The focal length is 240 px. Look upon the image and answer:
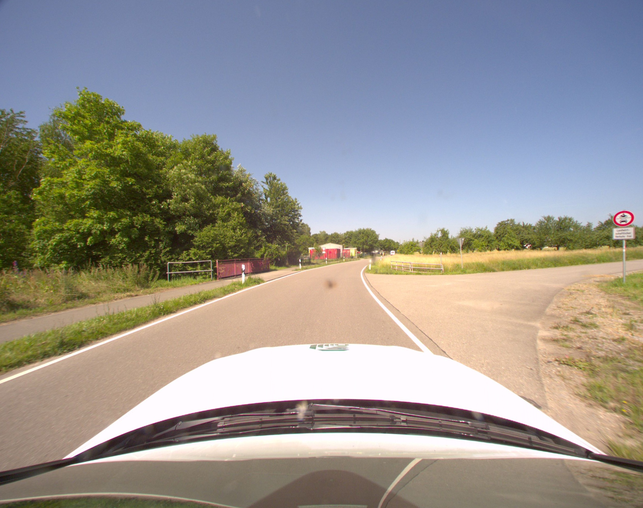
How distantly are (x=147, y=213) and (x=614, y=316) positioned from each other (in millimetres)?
22155

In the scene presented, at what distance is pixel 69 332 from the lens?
15.0 feet

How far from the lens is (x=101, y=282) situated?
958 centimetres

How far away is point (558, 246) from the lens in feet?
183

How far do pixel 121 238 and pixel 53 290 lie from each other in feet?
26.4

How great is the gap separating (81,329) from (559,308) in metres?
10.9

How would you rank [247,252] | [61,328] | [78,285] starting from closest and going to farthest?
[61,328] → [78,285] → [247,252]

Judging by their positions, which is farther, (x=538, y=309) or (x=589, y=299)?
(x=589, y=299)

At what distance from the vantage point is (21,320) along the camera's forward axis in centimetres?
598

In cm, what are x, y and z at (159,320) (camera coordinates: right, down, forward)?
(-405, 162, 587)

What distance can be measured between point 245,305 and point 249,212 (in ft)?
71.9

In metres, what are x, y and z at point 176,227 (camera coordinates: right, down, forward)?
(-10.14, -1.65, 16.30)

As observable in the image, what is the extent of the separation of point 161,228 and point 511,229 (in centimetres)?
7050

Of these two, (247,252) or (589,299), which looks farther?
(247,252)

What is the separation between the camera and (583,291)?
8.47 meters

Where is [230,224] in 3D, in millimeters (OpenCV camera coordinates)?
(-7423, -2188, 18746)

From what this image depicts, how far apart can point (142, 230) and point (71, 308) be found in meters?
10.5

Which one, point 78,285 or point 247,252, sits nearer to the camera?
point 78,285

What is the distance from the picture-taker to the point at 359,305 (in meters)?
7.11

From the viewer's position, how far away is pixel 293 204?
1300 inches

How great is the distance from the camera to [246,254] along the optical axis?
63.7ft

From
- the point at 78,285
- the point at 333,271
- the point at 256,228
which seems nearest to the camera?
the point at 78,285

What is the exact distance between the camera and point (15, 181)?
59.7ft
